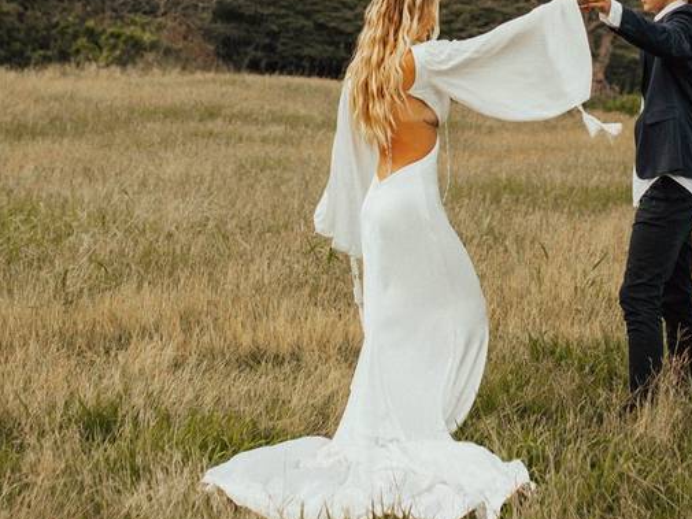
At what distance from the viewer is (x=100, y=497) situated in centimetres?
397

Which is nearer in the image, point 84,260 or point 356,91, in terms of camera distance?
point 356,91

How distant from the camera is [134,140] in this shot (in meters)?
18.0

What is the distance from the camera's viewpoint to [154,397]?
5.20 meters

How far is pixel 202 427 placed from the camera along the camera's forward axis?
4821 millimetres

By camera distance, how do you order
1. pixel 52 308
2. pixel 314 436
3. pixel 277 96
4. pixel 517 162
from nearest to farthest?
1. pixel 314 436
2. pixel 52 308
3. pixel 517 162
4. pixel 277 96

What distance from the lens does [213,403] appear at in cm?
520

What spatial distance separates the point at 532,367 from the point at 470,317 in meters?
0.94

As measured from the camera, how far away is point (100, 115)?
67.0 feet

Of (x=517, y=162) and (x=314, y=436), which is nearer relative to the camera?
(x=314, y=436)

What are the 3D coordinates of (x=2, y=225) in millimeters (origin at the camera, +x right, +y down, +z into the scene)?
(-2915, -283, 10081)

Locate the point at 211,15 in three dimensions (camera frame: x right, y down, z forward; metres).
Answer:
(-4.71, -8.64, 41.67)

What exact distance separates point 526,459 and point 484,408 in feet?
2.64

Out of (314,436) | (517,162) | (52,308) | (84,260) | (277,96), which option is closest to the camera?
(314,436)

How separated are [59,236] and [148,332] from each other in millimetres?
3420

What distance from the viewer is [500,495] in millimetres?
3978

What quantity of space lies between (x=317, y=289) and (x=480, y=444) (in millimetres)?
3551

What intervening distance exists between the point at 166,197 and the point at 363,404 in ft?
24.3

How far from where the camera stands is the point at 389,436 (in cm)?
471

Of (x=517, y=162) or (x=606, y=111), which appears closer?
(x=517, y=162)

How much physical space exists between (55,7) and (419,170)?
34.6m

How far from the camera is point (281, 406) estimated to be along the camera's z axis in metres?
5.22

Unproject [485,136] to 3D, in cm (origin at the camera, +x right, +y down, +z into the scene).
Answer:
(259, -228, 2107)
